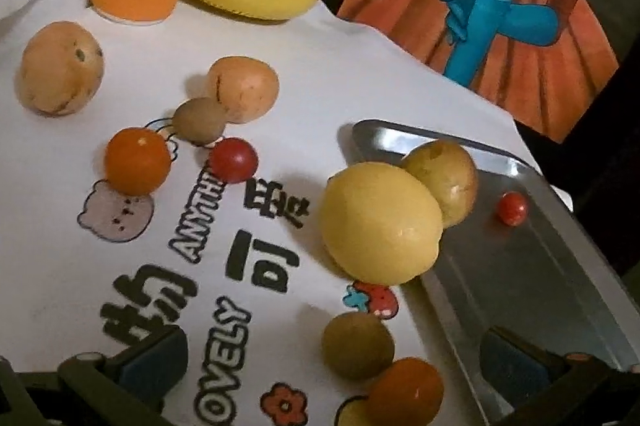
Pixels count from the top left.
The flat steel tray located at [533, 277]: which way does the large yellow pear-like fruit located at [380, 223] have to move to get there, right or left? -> right
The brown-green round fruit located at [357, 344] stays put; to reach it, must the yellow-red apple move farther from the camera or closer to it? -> closer
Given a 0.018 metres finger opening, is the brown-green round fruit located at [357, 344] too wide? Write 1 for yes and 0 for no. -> 1
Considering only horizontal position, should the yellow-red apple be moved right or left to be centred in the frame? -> left
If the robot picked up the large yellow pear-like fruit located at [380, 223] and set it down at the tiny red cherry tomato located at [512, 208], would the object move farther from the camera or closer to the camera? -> farther
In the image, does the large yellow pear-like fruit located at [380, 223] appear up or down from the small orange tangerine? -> up
